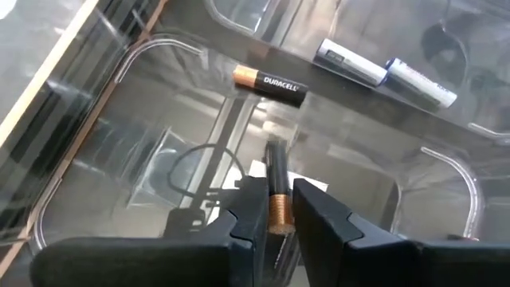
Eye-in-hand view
**If the white battery seen at x=427, y=88 slid sideways at a constant speed, which way, right or left, would get it out of the photo later?**
left

**With a gradient filter shading the lower part of the frame, which of the white battery seen at x=427, y=88 or the copper-topped black battery seen at x=275, y=155 receives heavier shading?**
the copper-topped black battery

**If the image's left-right axis were kept as is, which side of the copper-topped black battery seen at x=275, y=155 would the white battery seen at x=427, y=88 be on: left or right?**
right

**Cropping away the upper part of the picture bit by bit, which of the black-and-copper battery seen at x=280, y=88 or the copper-topped black battery seen at x=275, y=155 is the last to remain?**
the copper-topped black battery

